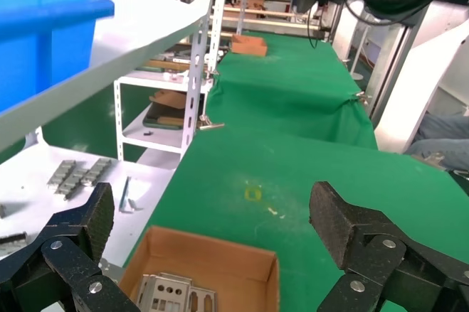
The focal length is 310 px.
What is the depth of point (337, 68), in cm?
148.4
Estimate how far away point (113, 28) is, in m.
0.409
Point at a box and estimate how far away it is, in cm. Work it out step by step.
Position in the image: (245, 45)
Edge pixels: (231, 43), (267, 47)
Span in pixels = sqrt((267 - 231)**2 + (47 - 43)**2) = 36 px
Physical span ~ 17.8 cm
Depth = focal length * physical span / span in pixels = 310 * 17.8 / 36 = 153.3 cm
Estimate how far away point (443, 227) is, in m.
0.553
